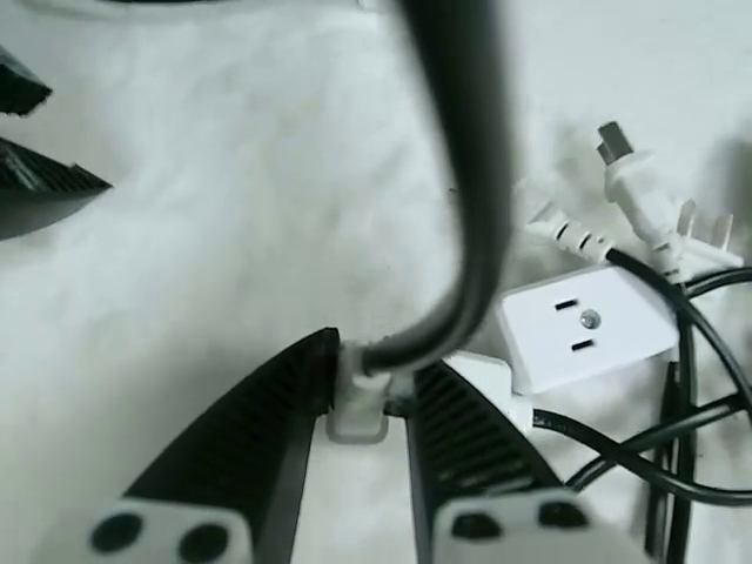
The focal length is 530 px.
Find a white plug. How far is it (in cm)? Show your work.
Location: (585, 323)
Opposite edges: (506, 347), (662, 300)
Span in the image = sqrt((662 - 506)^2 + (347 - 300)^2) = 163 px
Physical span ≈ 4.7 cm
Depth = focal length * physical span / span in the image = 530 * 4.7 / 163 = 15.3 cm
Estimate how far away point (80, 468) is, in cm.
15.6
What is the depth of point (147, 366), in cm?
16.6
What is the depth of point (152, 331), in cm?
17.0
